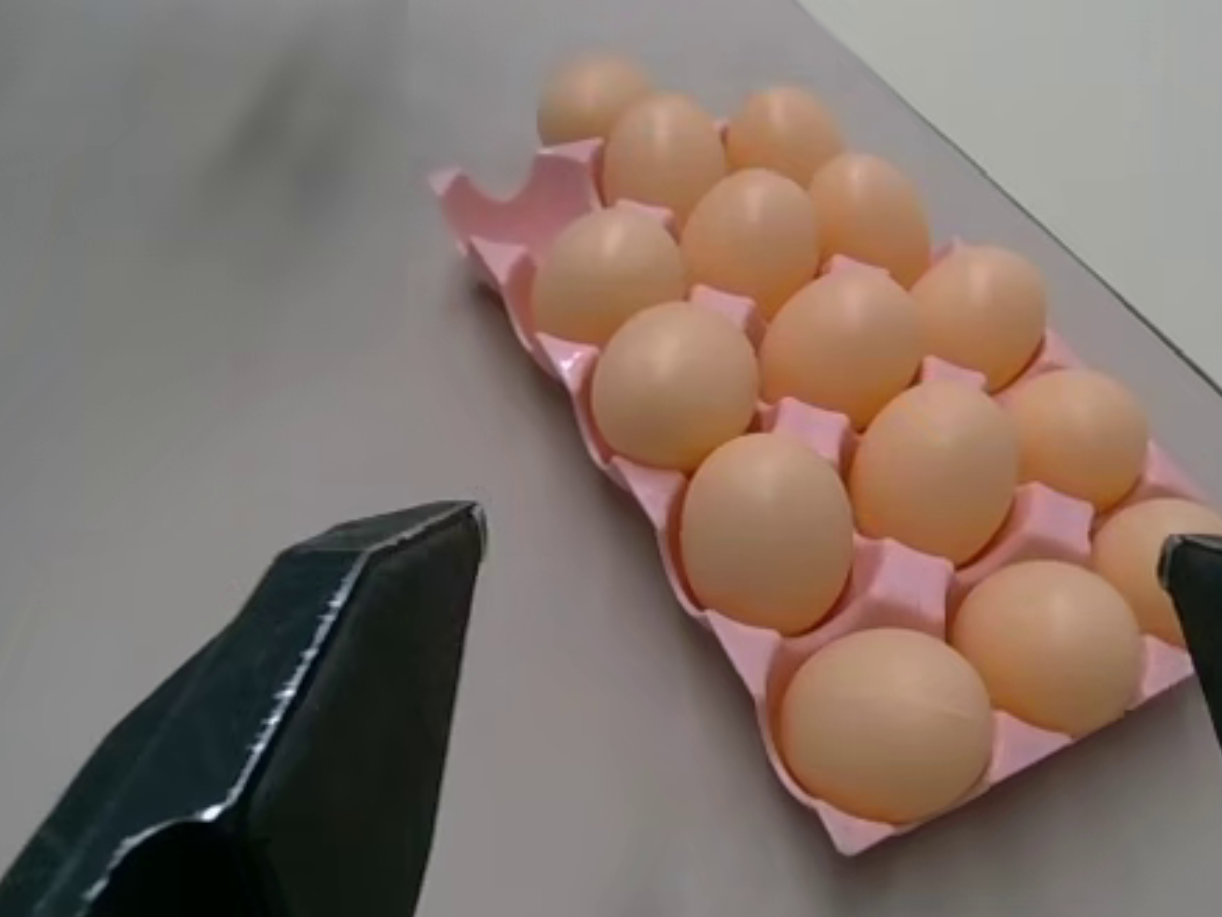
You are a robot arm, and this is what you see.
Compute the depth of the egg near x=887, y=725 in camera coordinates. 21.5 cm
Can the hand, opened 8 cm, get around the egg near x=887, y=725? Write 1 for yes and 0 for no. 1
